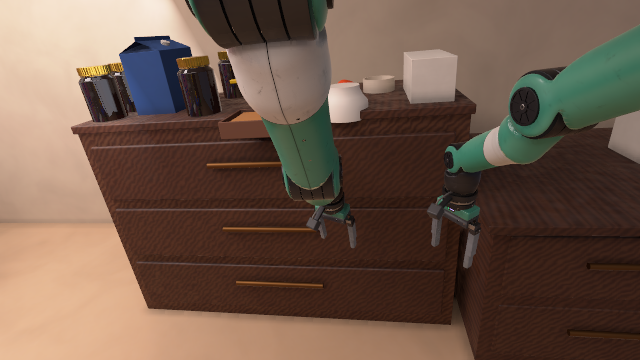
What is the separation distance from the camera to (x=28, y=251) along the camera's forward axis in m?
2.115

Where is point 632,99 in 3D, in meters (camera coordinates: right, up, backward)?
(0.295, 0.076, -0.312)

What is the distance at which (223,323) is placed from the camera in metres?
1.430

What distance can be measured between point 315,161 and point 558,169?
3.798 feet

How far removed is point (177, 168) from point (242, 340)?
736 millimetres

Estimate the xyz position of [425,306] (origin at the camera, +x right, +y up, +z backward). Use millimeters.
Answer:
(408, -489, -1278)

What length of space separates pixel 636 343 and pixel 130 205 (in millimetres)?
1802

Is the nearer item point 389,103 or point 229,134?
point 229,134

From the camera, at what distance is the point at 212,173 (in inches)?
46.16

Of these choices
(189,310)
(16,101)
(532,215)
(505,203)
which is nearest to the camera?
(532,215)

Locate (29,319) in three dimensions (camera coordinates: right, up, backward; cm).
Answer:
(-137.0, -65.8, -155.9)

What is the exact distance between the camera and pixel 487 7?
1480 millimetres

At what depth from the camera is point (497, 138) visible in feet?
1.644

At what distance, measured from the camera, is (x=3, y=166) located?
2.293 m

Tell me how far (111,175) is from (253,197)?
554 millimetres

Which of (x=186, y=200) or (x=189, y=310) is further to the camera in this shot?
(x=189, y=310)

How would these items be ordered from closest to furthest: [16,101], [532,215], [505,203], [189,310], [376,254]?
[532,215], [505,203], [376,254], [189,310], [16,101]

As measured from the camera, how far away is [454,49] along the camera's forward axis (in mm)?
1570

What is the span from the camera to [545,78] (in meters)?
0.395

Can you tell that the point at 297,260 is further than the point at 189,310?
No

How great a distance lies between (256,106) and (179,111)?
1076 millimetres

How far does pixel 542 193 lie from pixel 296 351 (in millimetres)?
1030

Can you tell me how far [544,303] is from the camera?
102.2 centimetres
